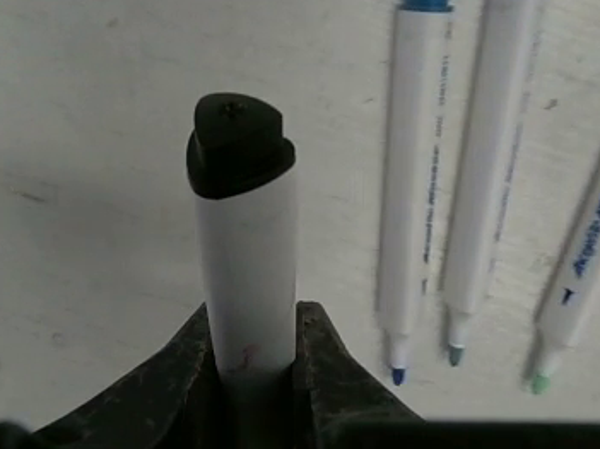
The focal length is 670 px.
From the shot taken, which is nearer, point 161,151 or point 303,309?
point 303,309

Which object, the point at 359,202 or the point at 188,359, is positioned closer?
the point at 188,359

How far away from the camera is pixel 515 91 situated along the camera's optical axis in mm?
166

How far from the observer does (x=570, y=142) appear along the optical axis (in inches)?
7.11

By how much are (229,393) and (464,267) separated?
93 millimetres

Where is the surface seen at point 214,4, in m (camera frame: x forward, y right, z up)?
(0.168, -0.021, 0.055)

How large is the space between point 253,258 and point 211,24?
0.095 metres

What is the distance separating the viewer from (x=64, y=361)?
0.202 m

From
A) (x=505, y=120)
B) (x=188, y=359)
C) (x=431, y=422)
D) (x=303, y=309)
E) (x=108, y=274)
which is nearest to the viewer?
(x=431, y=422)

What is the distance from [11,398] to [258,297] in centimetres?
14.4

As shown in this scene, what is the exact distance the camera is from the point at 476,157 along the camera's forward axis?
17.4cm

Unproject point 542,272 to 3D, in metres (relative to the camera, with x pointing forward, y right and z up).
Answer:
(0.193, 0.070, -0.014)

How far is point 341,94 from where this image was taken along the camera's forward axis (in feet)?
0.576

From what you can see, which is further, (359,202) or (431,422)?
(359,202)

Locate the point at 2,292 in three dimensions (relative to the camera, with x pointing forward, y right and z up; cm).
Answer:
(19.4, -8.7, -2.0)

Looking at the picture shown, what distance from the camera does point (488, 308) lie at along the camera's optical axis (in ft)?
0.647

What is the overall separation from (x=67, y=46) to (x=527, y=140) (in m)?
0.123

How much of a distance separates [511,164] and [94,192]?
11.2 centimetres

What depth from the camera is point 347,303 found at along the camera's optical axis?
19.6 cm

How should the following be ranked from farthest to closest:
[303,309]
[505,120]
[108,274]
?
[108,274], [505,120], [303,309]

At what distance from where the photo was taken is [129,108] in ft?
0.578

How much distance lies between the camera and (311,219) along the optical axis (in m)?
0.187

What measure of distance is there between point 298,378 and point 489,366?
0.122 metres
